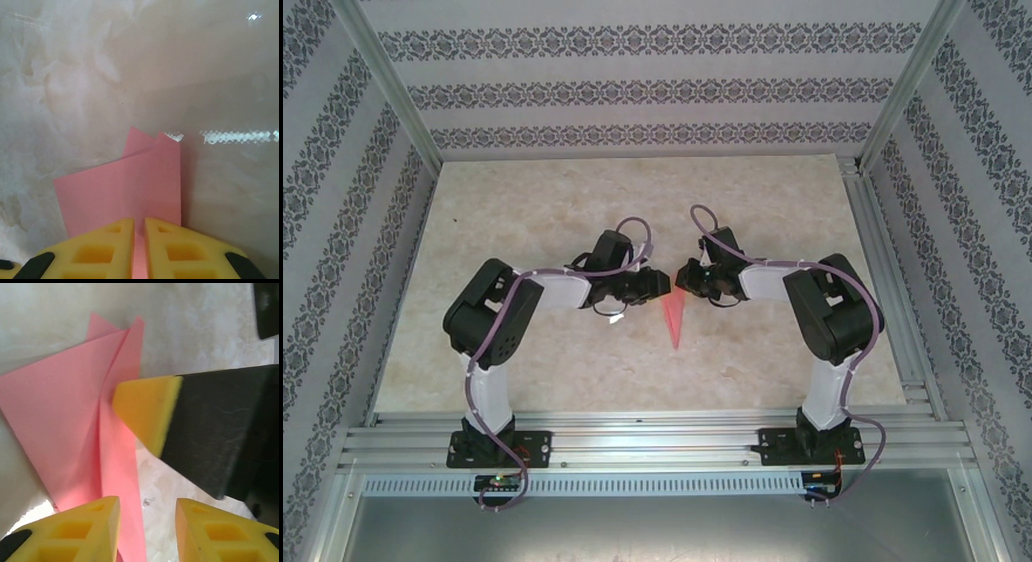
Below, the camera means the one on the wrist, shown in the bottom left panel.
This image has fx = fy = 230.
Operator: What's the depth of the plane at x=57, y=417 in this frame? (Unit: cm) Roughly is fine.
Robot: About 10 cm.
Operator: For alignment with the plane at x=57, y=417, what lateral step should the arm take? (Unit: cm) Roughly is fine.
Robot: Left 4 cm.
